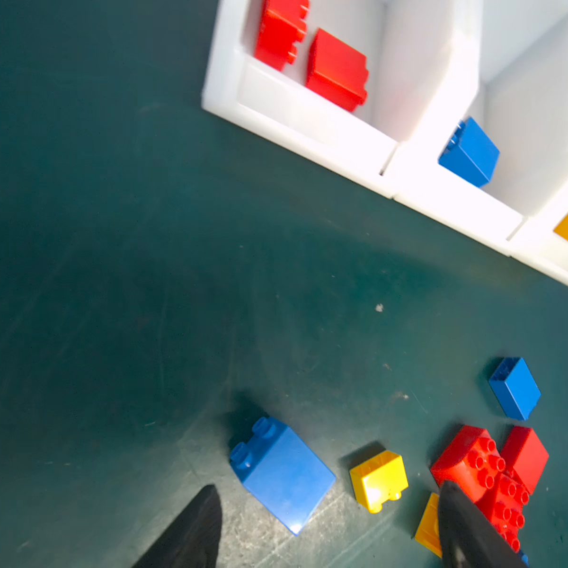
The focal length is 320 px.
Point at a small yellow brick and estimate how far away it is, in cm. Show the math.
Position in the image: (378, 480)
Edge pixels: (355, 496), (404, 468)
Span in the image = sqrt((404 - 355)^2 + (496 - 468)^2) = 56 px
Actual span: about 3.4 cm
Distance from the camera = focal length * actual span / span in the image = 320 * 3.4 / 56 = 19.4 cm
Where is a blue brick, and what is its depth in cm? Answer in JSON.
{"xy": [284, 471], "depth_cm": 15.0}
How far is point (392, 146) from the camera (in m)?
0.188
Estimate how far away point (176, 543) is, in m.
0.069
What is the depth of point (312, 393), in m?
0.193
